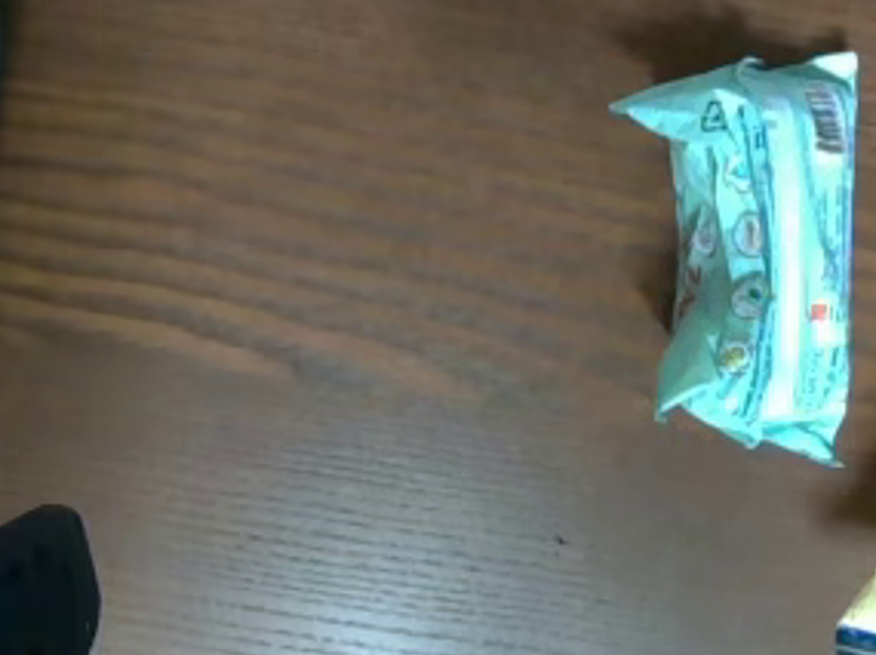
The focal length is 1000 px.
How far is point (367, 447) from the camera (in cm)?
31.1
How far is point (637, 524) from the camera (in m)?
0.315
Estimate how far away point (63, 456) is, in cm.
30.6
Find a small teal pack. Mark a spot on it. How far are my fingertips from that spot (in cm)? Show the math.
Where the fingertips would meet: at (557, 567), depth ≈ 9.5 cm
Small teal pack: at (754, 121), depth ≈ 28.1 cm
Forward = object depth - fingertip depth = 28.1 - 9.5 = 18.6 cm
Right of the fingertips ≈ 5.3 cm
Down from the fingertips ≈ -6.0 cm
Total distance = √(forward² + right² + down²) = √(18.6² + 5.3² + (-6.0)²) = 20.2 cm
